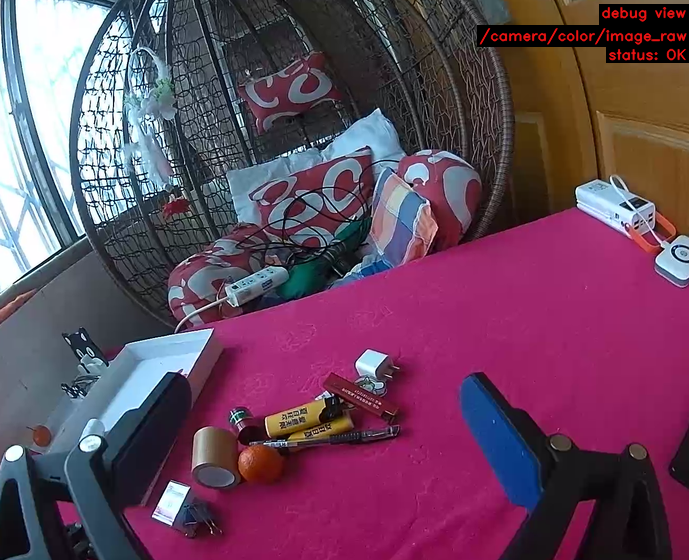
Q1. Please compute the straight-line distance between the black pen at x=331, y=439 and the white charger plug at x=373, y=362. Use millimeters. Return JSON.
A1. {"estimate_mm": 91}

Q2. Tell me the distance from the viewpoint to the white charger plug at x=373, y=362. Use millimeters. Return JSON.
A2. {"estimate_mm": 324}

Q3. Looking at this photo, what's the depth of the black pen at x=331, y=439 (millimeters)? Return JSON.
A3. {"estimate_mm": 272}

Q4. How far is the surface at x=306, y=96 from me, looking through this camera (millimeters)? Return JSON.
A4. {"estimate_mm": 889}

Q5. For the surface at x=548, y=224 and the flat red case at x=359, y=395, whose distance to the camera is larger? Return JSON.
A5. {"estimate": "surface at x=548, y=224"}

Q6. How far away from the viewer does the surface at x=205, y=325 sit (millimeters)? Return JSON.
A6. {"estimate_mm": 586}

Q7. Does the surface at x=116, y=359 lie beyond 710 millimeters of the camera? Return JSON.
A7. {"estimate": false}

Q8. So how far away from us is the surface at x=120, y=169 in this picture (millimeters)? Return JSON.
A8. {"estimate_mm": 699}

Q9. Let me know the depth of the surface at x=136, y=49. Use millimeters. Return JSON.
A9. {"estimate_mm": 517}

